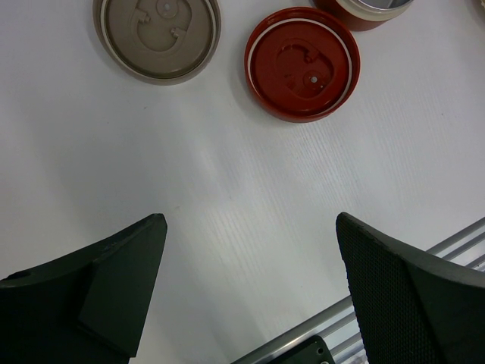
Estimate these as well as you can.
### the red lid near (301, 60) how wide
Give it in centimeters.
~11.5 cm.

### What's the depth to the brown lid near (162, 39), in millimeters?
~288 mm.

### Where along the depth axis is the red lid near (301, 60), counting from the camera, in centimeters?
~30.8 cm.

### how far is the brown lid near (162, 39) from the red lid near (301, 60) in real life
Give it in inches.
~5.6 in.

